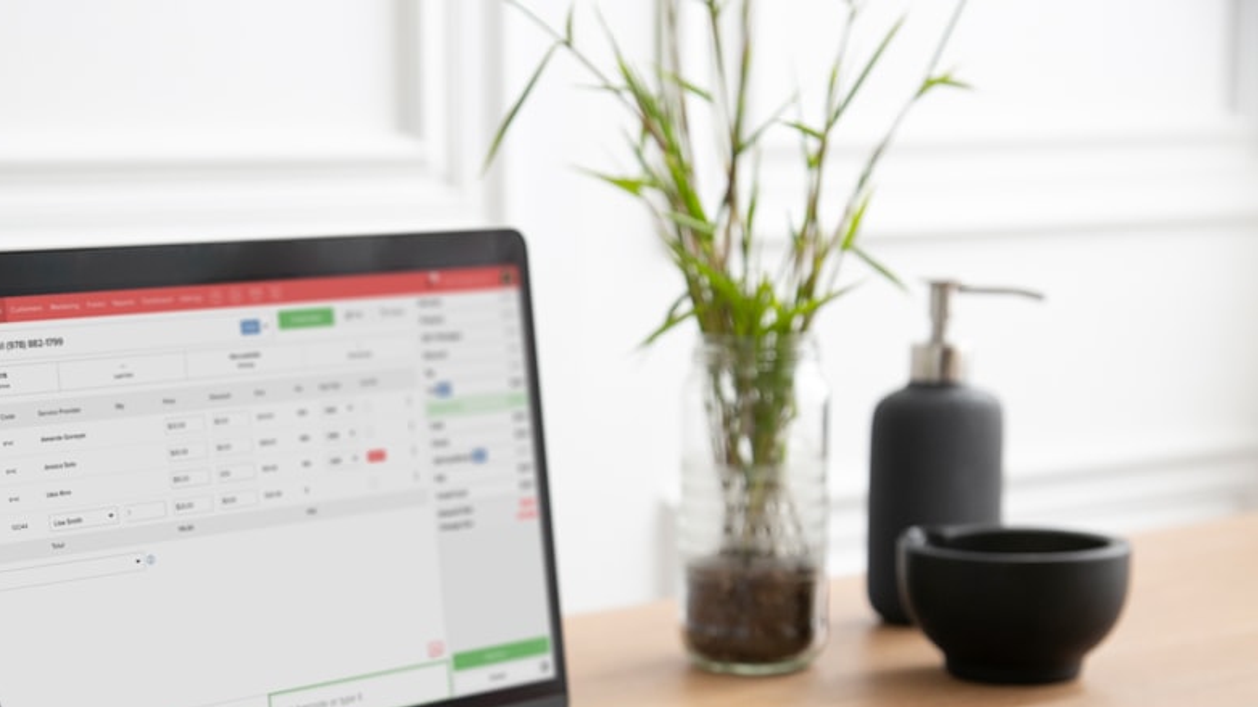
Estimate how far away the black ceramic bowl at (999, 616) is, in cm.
116.9
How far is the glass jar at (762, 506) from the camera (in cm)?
121.9
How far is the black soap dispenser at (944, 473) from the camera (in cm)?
132.5
